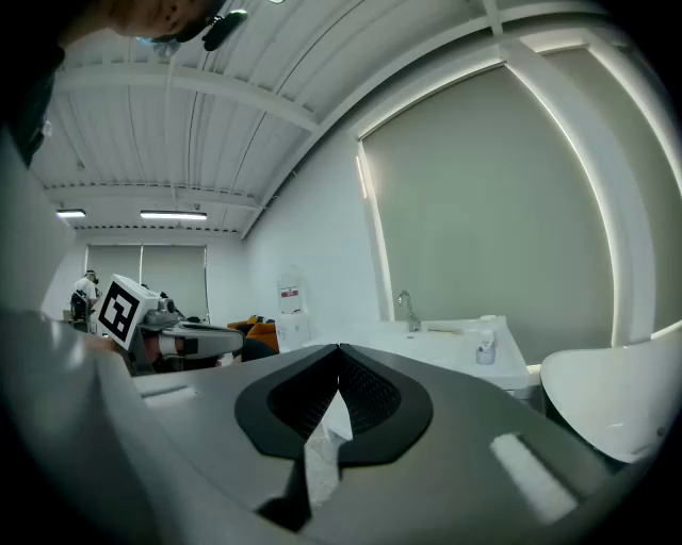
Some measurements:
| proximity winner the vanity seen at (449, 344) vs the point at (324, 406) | The point at (324, 406) |
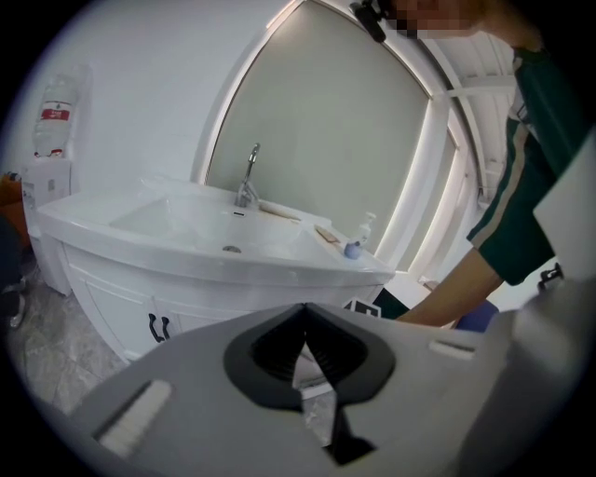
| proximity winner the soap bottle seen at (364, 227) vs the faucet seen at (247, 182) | The soap bottle |
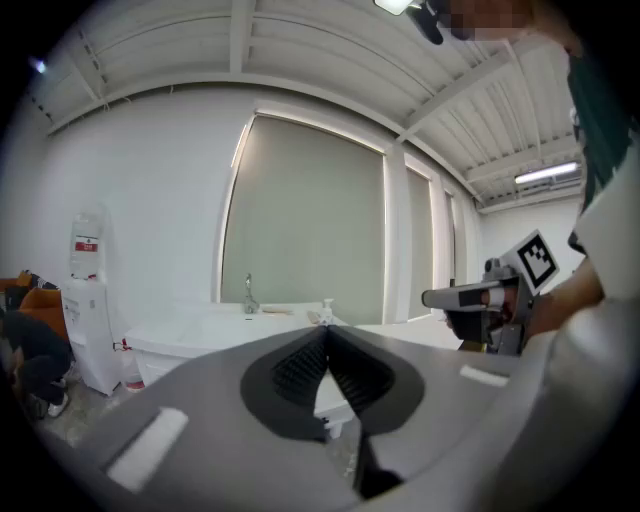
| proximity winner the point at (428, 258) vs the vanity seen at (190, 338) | The vanity seen at (190, 338) |
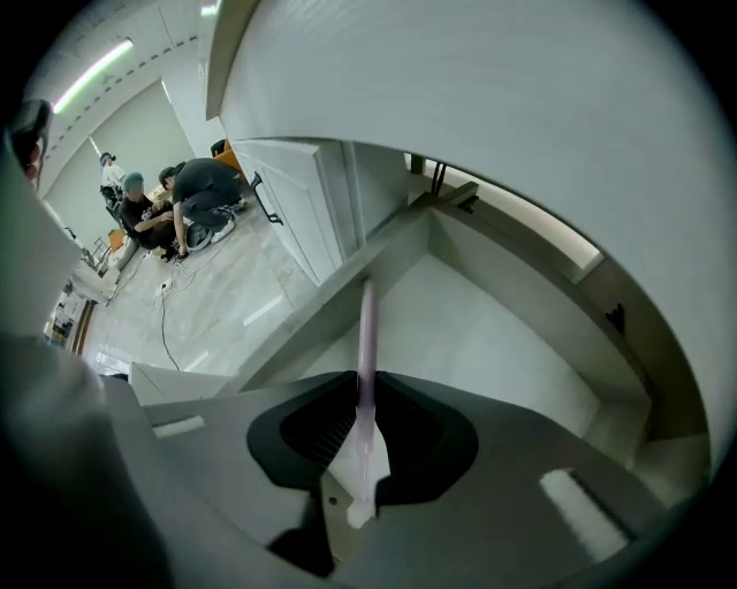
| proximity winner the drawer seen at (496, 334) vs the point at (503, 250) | The point at (503, 250) |
